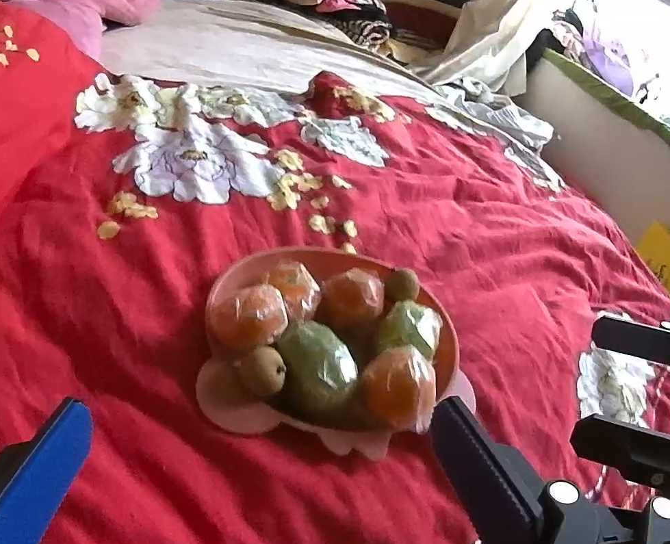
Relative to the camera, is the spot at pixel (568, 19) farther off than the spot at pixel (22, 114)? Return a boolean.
True
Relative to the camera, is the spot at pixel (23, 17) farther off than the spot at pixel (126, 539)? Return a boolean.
True
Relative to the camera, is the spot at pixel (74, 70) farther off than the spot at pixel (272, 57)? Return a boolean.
False
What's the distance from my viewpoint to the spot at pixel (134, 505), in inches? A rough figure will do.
About 6 inches from the camera.
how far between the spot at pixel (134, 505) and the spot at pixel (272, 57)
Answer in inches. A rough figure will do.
Around 33 inches.
